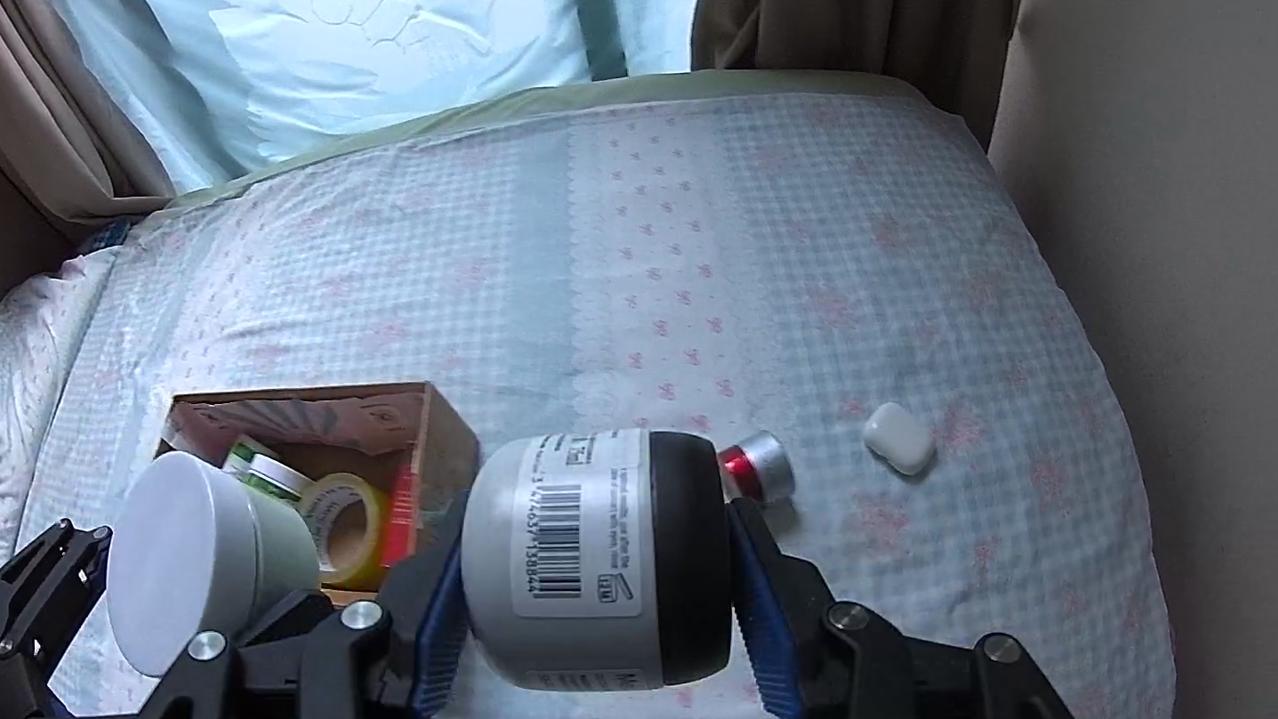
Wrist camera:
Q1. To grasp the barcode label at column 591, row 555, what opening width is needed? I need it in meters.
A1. 0.023m, roughly.

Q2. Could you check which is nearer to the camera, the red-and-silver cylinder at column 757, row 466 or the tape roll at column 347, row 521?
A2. The red-and-silver cylinder.

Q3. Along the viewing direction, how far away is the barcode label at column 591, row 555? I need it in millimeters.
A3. Depth: 86mm.

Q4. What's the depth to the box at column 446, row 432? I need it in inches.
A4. Approximately 15.5in.

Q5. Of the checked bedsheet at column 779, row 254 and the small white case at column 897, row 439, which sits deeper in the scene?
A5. The farther one is the checked bedsheet.

